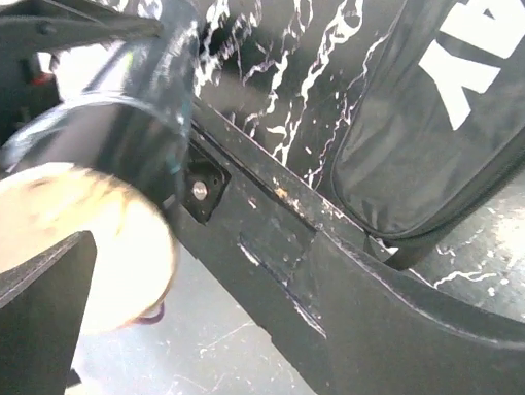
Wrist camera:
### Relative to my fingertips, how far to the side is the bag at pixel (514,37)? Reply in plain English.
Estimate: 7.6 inches right.

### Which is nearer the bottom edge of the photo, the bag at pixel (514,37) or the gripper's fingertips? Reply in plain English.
The gripper's fingertips are nearer the bottom of the photo than the bag at pixel (514,37).

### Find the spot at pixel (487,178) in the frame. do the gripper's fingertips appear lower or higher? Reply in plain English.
The gripper's fingertips are lower in the frame.

